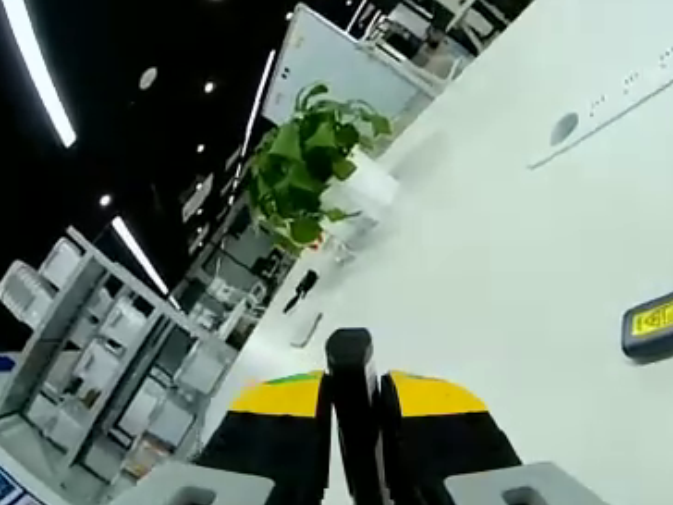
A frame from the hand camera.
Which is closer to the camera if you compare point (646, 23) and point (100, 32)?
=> point (646, 23)
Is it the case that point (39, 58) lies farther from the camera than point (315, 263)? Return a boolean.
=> true
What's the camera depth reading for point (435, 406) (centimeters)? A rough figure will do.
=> 9 centimeters
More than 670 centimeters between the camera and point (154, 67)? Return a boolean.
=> false
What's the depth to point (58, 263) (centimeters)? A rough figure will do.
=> 211 centimeters
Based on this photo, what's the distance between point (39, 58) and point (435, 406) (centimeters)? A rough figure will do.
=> 238 centimeters
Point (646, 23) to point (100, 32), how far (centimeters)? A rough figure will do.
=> 319 centimeters
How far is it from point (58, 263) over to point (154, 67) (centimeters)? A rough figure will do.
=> 201 centimeters
